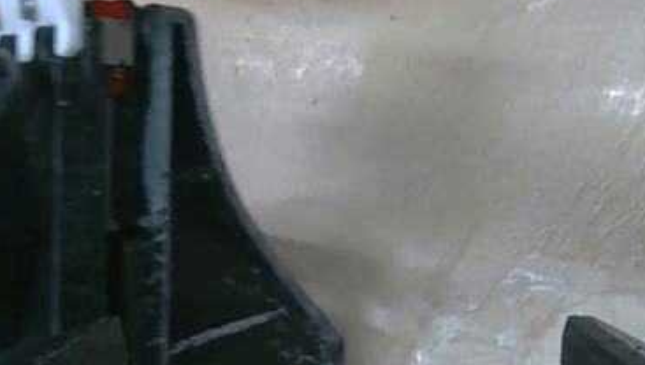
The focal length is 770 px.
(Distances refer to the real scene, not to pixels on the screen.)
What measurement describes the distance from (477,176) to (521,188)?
16 millimetres

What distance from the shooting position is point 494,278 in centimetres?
25.9

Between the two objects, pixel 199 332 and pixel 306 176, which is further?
pixel 306 176

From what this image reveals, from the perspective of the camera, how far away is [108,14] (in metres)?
0.16

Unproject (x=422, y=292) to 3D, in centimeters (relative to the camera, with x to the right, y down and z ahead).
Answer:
(3.6, 3.9, 27.0)

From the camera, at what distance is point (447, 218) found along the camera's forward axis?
0.873 feet

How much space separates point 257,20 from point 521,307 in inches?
5.73

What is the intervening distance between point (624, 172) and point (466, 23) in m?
0.07

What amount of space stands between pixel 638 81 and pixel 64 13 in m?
0.17

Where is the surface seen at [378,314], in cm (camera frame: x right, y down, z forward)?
(2.1, 4.9, 27.8)

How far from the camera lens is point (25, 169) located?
154 mm

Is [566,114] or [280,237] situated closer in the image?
[566,114]

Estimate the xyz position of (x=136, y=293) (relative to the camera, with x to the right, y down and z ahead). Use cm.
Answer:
(-4.0, 2.4, 16.5)

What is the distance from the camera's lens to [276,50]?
0.29 m

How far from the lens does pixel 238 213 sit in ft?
0.64

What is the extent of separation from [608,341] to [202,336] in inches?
4.10

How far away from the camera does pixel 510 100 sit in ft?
0.84

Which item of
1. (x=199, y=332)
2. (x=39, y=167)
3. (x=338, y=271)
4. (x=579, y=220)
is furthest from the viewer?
(x=338, y=271)

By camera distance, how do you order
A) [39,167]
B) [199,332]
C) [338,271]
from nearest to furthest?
[39,167], [199,332], [338,271]

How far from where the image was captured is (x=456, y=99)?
26.3 cm

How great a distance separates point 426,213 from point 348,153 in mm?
37

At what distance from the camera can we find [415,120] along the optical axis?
0.27 metres

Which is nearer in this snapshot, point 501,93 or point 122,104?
point 122,104
